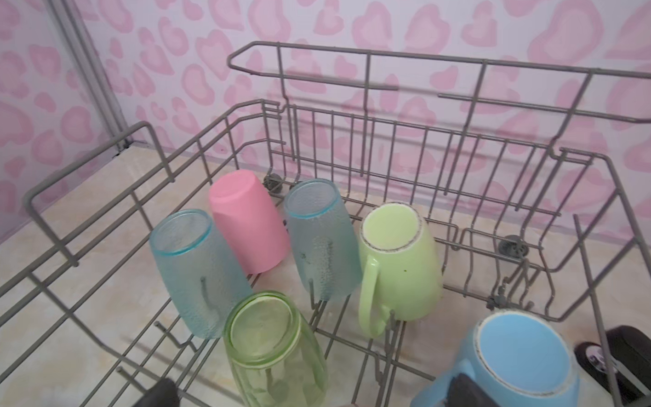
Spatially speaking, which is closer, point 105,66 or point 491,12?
point 491,12

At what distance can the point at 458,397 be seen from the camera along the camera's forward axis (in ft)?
0.280

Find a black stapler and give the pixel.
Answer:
(650, 357)

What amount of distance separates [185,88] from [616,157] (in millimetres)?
707

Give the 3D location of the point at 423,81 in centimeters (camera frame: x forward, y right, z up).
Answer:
(46.9, 14.2, 16.6)

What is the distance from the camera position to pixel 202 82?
1.900ft

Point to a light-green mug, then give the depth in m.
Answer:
[398, 261], 0.275 m

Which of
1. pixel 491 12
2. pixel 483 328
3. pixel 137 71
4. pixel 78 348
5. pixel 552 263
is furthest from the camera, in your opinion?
pixel 137 71

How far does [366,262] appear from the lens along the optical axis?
0.286m

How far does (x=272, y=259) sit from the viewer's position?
373mm

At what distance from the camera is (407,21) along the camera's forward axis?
43.3cm

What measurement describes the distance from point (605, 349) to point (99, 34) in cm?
85.1

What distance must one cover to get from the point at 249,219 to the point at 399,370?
0.229 meters

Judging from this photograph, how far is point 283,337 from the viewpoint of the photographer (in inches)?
9.07

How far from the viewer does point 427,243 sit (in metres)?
0.283

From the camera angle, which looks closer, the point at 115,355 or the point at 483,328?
the point at 483,328

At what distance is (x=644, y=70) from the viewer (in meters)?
0.391

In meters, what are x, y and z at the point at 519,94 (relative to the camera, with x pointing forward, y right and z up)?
(0.443, 0.262, 0.138)

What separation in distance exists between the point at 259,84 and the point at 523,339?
50.4 cm
